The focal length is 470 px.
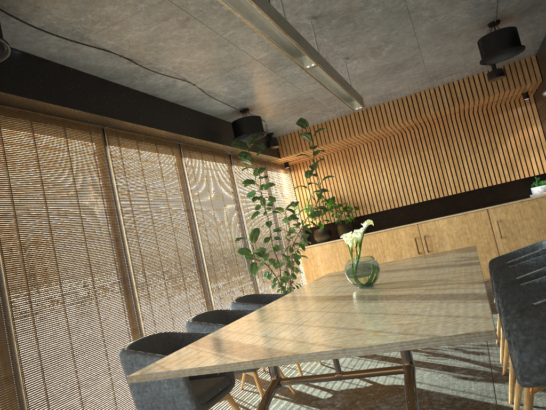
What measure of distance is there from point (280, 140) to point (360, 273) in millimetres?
5764

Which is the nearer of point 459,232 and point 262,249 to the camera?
point 262,249

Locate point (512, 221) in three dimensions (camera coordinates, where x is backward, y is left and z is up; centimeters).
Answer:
(-822, -417, -28)

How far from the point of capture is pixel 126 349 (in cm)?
351

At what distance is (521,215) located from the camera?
8168mm

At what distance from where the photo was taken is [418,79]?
295 inches

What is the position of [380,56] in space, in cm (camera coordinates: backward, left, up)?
(-609, -139, 191)

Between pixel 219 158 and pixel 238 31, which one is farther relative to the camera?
pixel 219 158

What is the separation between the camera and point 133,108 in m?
5.25

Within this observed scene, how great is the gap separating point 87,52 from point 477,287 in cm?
374

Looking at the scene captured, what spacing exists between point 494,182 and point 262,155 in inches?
173

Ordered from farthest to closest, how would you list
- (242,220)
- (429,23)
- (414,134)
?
1. (414,134)
2. (242,220)
3. (429,23)

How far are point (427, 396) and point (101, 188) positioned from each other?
11.8ft

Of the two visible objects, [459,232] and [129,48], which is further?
[459,232]

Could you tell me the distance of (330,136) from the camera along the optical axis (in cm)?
890

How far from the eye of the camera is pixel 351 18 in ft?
15.7

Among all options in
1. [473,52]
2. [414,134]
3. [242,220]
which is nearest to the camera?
[473,52]

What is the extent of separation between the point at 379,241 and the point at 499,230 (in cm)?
208

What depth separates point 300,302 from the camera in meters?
3.90

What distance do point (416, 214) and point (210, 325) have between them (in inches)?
255

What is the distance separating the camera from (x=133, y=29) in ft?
13.3

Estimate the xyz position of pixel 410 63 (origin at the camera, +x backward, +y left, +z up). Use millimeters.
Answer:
(-6608, -1919, 1978)

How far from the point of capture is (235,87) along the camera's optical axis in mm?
6033
